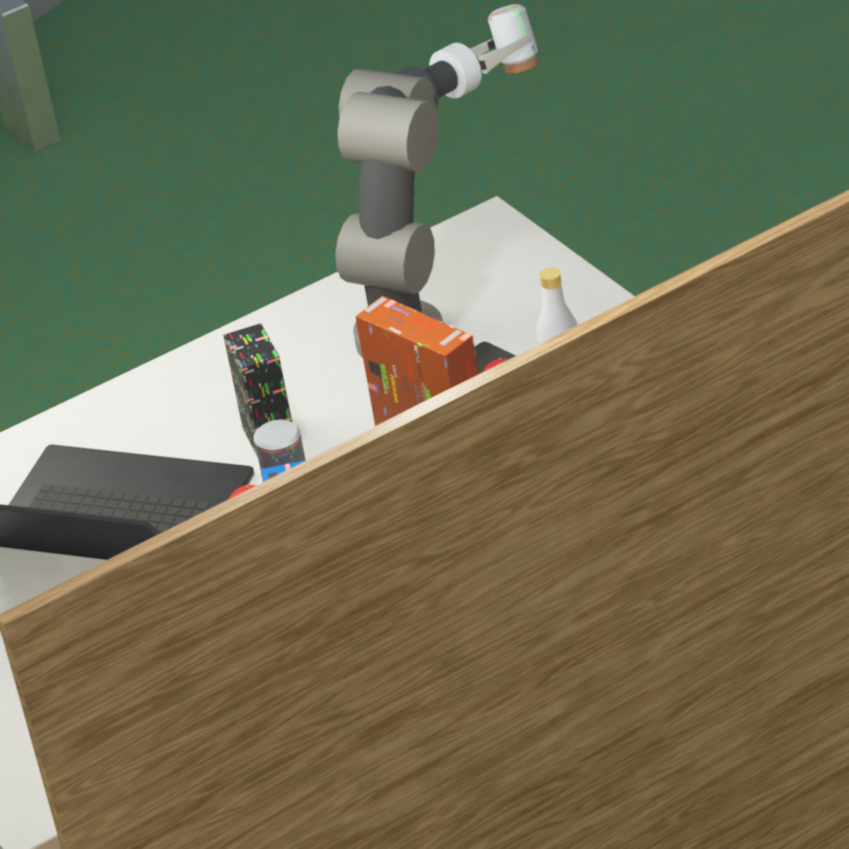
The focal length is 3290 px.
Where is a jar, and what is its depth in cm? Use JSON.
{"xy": [511, 30], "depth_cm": 510.0}
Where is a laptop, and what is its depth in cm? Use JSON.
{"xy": [112, 494], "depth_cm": 473.1}
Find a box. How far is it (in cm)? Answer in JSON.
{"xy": [256, 379], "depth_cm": 467.7}
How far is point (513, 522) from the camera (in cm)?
399.6
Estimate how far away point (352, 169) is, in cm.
700.6
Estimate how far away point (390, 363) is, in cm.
467.1
